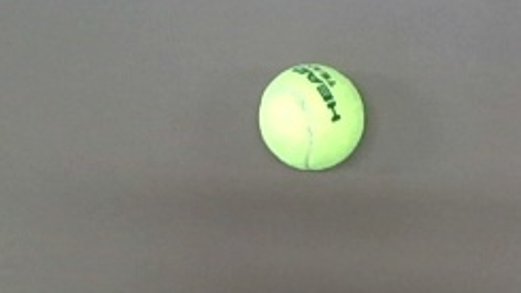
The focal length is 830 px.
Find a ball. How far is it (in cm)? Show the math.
Location: (313, 117)
Endpoints: (258, 117), (364, 117)
Size in pixels = 364 - 258 = 106 px
Physical size ≈ 6.5 cm
Distance = focal length × physical size / size in pixels = 830 × 6.5 / 106 = 50.9 cm
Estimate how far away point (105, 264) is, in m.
0.58
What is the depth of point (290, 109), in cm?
49.7
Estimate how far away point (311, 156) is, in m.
0.51
